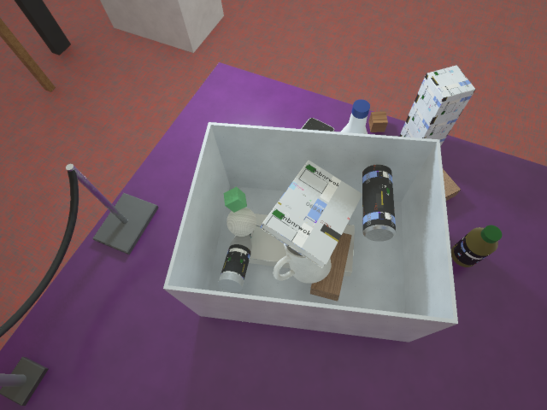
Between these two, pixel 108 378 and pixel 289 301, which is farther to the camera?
pixel 108 378

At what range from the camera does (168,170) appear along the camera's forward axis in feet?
2.803

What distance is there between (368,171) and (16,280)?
170.3 centimetres

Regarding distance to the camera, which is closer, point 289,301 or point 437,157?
point 289,301

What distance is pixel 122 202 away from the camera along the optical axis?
0.802 meters

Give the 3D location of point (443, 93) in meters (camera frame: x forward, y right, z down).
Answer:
(0.657, 0.318, -0.209)

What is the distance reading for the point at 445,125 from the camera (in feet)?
2.438

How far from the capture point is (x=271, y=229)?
1.818 feet

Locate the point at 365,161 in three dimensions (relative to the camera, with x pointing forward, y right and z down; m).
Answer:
(0.667, 0.174, -0.082)

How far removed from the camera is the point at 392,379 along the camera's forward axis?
0.627 m

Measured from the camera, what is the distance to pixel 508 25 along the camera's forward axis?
2233 millimetres

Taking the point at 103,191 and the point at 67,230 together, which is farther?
the point at 103,191

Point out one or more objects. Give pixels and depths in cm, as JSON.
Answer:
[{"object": "can", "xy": [378, 203], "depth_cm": 58.8}, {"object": "bottle", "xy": [476, 245], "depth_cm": 63.9}, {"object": "block", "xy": [378, 121], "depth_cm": 84.8}]

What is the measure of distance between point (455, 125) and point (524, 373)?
1.559 metres

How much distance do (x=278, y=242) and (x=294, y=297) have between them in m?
0.114

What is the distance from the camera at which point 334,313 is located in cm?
49.8

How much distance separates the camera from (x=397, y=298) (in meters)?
0.687

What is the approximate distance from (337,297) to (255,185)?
0.314 meters
